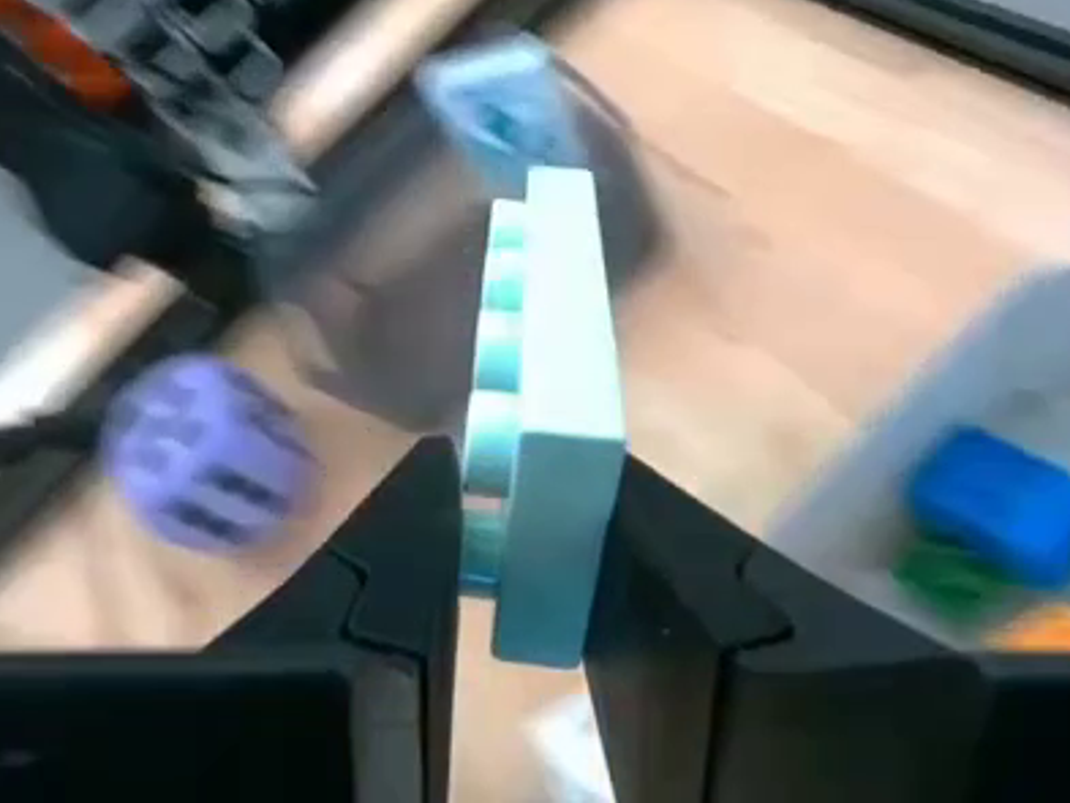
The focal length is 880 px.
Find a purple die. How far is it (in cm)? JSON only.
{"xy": [205, 453], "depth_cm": 45.0}
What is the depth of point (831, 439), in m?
0.357
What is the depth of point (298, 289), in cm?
57.6
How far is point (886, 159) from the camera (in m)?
0.402
